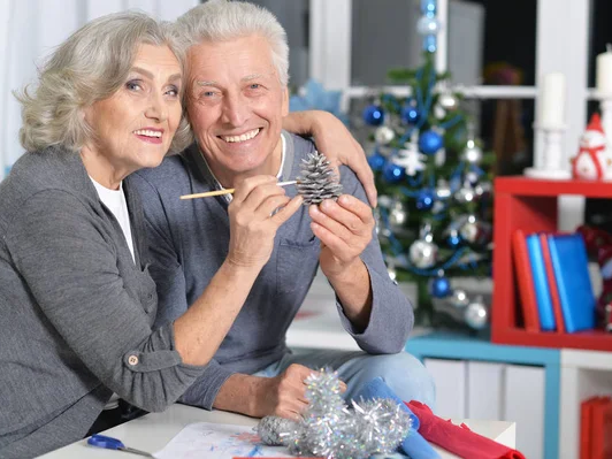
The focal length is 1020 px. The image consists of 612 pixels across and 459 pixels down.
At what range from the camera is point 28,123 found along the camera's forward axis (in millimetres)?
1681

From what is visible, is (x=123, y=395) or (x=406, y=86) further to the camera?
(x=406, y=86)

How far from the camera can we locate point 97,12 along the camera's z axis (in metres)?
3.11

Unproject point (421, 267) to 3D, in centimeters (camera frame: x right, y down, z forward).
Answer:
(33, 11, 295)

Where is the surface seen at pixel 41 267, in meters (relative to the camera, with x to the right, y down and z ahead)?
(-0.39, 0.06, 1.51)

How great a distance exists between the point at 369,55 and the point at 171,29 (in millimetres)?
1726

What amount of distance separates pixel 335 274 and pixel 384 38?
72.3 inches

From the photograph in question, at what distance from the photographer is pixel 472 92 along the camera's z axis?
3246mm

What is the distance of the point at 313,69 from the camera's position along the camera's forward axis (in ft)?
11.5

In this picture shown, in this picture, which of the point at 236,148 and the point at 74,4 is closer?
the point at 236,148

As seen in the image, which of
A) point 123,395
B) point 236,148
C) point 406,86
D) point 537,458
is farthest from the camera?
point 406,86

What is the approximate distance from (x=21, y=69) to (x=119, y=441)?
1.89 m

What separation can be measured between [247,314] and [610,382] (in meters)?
1.38

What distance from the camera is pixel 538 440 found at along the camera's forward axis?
278 centimetres

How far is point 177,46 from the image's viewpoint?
5.79ft

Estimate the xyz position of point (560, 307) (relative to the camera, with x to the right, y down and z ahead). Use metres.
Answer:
(0.70, 0.21, 2.80)

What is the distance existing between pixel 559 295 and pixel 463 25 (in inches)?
39.9

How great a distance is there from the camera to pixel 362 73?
11.5 ft

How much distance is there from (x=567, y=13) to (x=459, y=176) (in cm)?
68

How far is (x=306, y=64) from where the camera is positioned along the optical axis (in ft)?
11.6

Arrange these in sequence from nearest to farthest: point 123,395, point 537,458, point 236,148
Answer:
point 123,395 → point 236,148 → point 537,458

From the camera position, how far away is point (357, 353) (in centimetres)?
199

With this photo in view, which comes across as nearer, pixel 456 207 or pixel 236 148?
pixel 236 148
